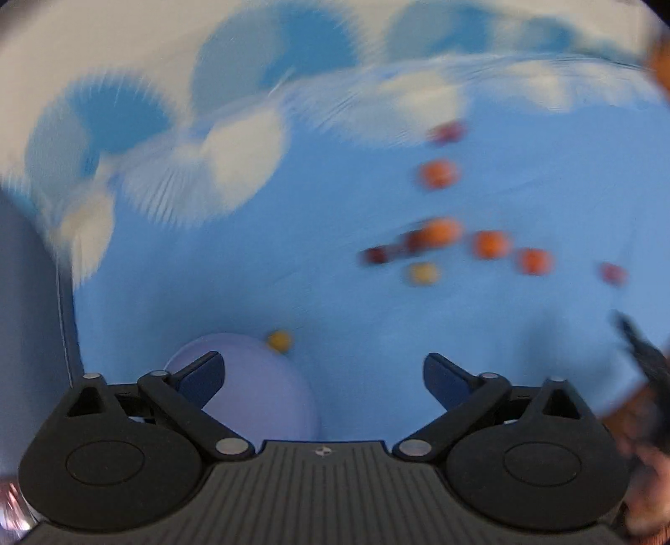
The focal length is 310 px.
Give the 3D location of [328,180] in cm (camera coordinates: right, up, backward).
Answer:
(0.2, 12.5, -37.7)

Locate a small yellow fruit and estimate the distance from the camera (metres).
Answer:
(279,340), 0.341 metres

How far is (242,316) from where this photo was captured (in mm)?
350

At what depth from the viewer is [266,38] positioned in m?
0.328

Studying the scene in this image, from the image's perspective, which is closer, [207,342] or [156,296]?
[207,342]

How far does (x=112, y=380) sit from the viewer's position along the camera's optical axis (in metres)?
0.335

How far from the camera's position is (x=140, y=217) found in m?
0.385

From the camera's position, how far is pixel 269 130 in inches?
15.60

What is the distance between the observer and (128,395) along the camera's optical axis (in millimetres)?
80

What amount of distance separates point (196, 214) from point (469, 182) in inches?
14.22

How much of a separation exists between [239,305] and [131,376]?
0.183m

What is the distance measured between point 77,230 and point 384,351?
502 millimetres

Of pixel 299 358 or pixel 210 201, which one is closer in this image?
pixel 299 358

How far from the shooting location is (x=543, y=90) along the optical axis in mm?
389

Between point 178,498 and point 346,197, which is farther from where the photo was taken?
point 346,197

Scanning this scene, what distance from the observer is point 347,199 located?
37.0cm

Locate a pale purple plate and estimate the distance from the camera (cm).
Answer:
(260, 398), 31.7 cm

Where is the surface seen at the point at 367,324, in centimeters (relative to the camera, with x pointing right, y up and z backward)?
(4.5, -4.9, -33.6)

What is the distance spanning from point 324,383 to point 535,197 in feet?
1.217
